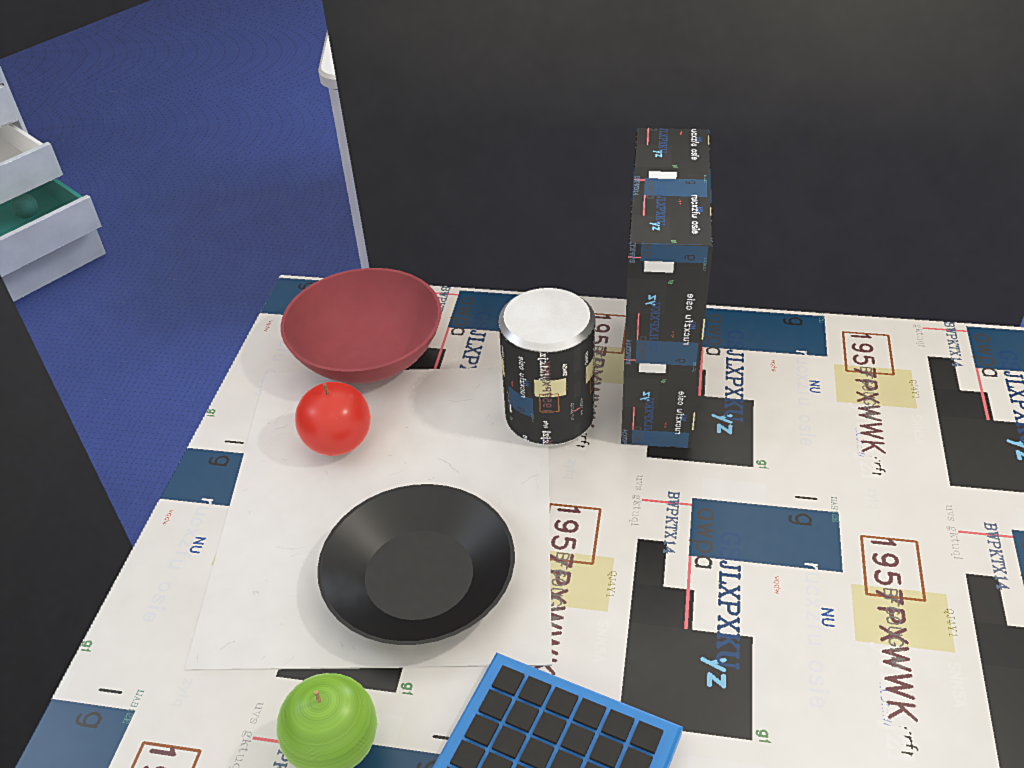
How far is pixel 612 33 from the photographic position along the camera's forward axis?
42.31 inches

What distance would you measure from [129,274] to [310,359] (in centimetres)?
143.1

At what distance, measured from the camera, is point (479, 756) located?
62.9 centimetres

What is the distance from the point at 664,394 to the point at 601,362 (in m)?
0.126

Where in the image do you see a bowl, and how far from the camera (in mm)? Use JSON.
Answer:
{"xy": [361, 324], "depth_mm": 952}

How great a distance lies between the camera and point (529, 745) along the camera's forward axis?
63.3cm

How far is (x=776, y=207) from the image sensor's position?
1.184 m

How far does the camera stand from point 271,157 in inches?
97.98

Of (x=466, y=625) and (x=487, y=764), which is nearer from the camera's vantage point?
(x=487, y=764)

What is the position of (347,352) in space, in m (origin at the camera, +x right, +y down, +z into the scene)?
(-0.148, -0.028, 0.926)

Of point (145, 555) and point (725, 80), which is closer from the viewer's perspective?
point (145, 555)

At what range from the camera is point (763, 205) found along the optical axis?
118.5cm

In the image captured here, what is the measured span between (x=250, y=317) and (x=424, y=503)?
4.475 feet

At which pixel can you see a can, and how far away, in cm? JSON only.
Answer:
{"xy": [548, 365], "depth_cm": 77.2}

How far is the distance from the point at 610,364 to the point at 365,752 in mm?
409

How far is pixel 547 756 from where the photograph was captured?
627mm

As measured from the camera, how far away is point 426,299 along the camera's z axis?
0.926m

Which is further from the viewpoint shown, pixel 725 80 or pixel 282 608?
pixel 725 80

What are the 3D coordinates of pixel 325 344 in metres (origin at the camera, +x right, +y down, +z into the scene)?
(-0.169, -0.036, 0.931)
